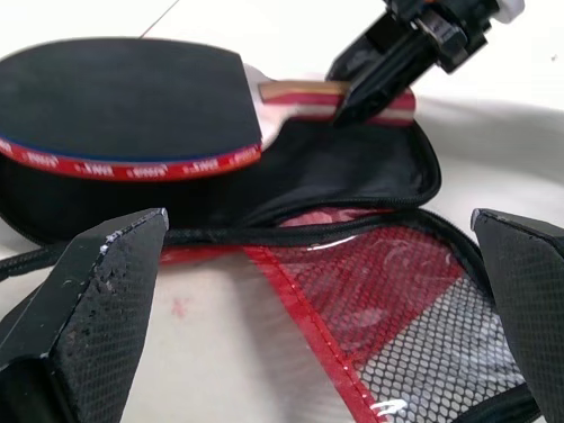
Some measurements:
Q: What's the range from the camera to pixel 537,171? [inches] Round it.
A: 12 inches
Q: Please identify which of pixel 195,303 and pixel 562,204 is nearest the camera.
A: pixel 195,303
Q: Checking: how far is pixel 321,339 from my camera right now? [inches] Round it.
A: 8 inches
